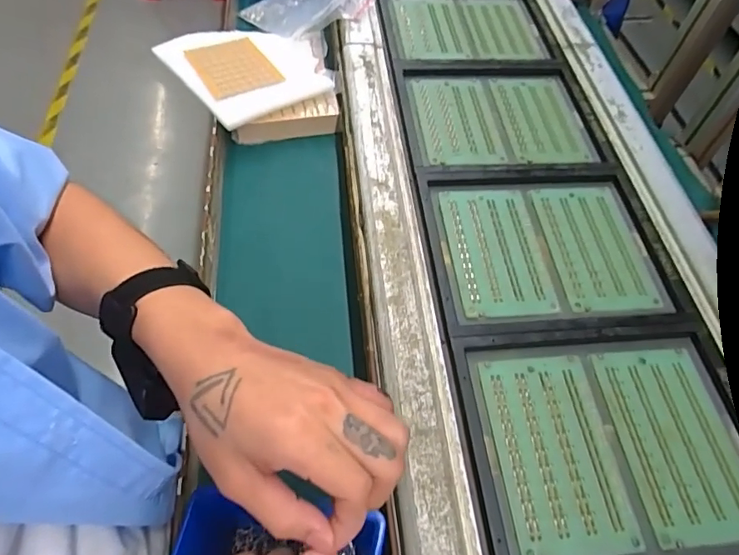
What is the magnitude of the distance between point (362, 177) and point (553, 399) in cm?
26.4

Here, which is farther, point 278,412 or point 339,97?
point 339,97

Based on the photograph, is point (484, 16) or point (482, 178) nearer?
point (482, 178)

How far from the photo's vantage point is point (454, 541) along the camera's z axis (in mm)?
311

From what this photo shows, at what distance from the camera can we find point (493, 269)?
43.6 centimetres

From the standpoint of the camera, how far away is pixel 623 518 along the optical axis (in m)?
0.335

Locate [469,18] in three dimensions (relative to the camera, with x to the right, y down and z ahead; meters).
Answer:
(0.136, -0.350, 0.662)

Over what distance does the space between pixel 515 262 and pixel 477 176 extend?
10.3cm

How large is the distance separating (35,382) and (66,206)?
18.1 cm

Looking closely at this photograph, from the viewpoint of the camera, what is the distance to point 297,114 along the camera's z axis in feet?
1.882

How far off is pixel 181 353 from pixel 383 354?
6.13 inches

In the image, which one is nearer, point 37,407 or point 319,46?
point 37,407

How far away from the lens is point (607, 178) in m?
0.505

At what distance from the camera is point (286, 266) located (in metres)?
0.558

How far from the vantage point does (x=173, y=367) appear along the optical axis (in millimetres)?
278

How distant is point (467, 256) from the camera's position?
44.3 centimetres

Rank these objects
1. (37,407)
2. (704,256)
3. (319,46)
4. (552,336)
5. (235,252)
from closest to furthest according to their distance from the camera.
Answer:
(37,407) → (552,336) → (704,256) → (235,252) → (319,46)

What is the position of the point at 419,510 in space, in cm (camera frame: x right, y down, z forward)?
(3.3, 15.3, 32.1)

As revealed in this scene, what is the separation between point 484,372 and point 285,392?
0.190 meters

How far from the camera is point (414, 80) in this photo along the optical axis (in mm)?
577

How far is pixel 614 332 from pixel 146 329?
1.162 ft

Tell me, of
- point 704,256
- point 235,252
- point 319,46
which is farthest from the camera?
point 319,46

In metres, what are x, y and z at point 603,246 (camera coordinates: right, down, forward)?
(0.222, -0.030, 0.463)
